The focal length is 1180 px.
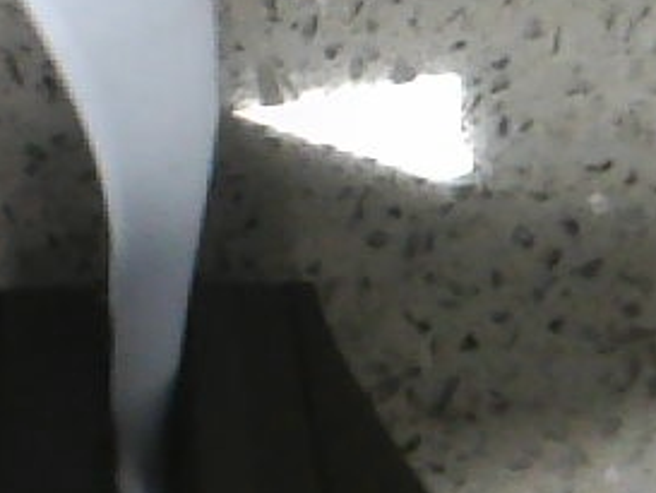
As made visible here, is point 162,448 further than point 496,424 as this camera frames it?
No

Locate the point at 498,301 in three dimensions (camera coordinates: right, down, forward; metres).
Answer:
(0.018, 0.006, 0.136)

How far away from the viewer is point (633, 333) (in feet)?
0.460

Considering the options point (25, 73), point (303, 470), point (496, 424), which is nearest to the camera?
point (303, 470)

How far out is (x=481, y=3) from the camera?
0.126m

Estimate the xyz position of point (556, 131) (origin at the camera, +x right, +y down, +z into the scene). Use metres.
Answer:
(0.024, -0.013, 0.132)

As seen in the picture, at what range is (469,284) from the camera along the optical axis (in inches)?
5.32

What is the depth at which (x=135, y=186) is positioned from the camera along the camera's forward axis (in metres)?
0.099

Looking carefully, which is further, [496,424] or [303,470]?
[496,424]

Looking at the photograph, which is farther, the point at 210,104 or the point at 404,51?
the point at 404,51

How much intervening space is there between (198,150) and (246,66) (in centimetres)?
2.4

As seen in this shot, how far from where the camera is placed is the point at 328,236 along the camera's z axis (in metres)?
0.130

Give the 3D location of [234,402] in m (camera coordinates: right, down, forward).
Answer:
(-0.007, 0.012, 0.094)

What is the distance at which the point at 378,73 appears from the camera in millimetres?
126

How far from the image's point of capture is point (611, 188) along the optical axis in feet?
0.443

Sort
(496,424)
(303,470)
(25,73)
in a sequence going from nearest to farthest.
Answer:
(303,470), (25,73), (496,424)

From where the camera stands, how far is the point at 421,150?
5.09 inches

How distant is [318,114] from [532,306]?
0.032 metres

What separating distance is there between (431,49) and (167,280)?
1.64 inches

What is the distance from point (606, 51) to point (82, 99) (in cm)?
6.1

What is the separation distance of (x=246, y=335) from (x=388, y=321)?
0.034 metres

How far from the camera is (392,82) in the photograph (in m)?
0.126

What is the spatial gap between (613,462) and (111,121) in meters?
0.076
